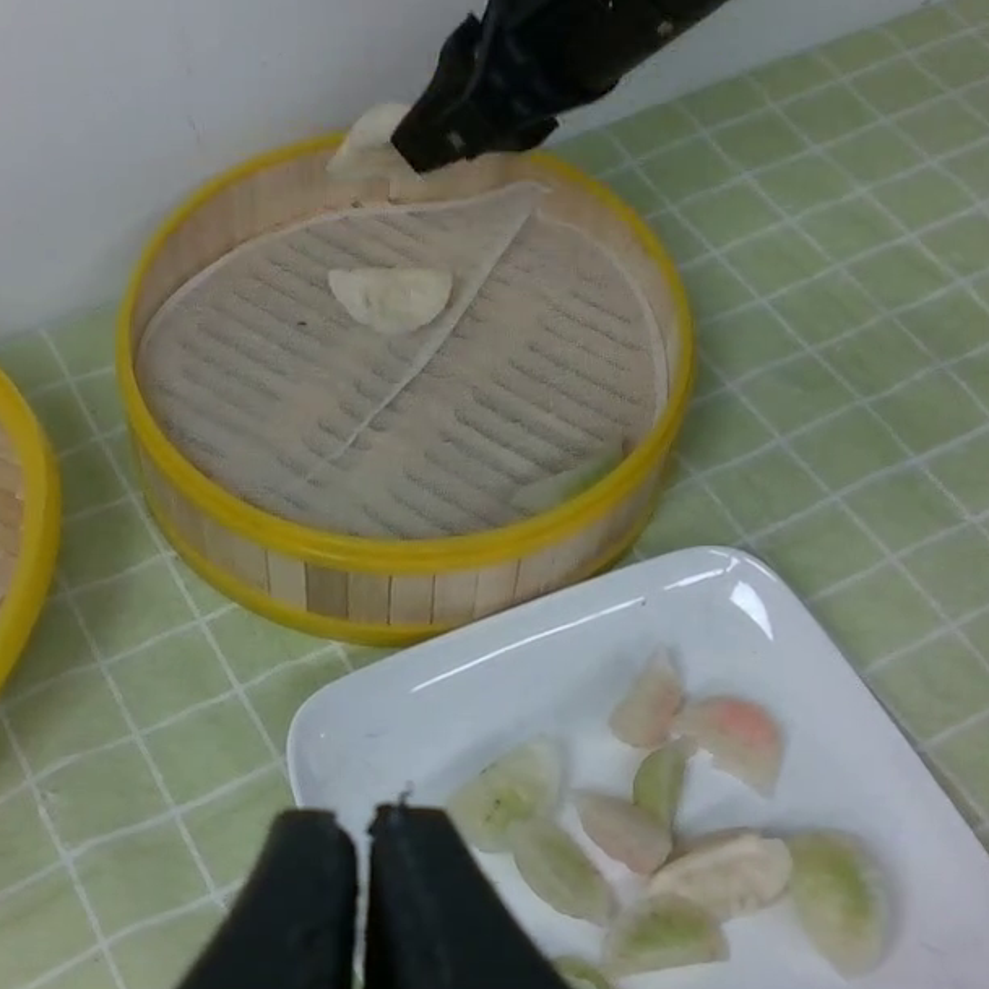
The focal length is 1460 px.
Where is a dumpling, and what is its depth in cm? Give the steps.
Location: (731, 871)
Opposite edges: (678, 854), (785, 891)
Size in pixels = sqrt((785 - 678)^2 + (891 - 854)^2) = 113 px
True size ≈ 4.1 cm
Distance = focal length * true size / size in pixels = 1460 * 4.1 / 113 = 53.0 cm
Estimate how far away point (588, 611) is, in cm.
63.1
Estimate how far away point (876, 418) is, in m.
0.707
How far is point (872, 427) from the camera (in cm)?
70.4
